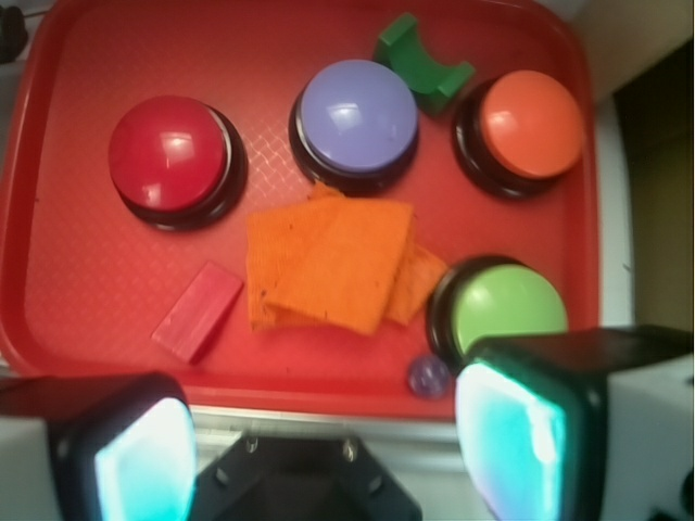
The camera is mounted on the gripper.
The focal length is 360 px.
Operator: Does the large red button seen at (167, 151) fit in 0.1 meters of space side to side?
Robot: yes
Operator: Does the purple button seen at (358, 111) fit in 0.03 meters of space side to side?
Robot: no
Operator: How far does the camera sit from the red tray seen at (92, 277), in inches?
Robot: about 9.6 inches
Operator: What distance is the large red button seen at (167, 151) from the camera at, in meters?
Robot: about 0.212 meters
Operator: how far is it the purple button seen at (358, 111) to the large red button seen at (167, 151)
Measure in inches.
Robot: about 4.7 inches
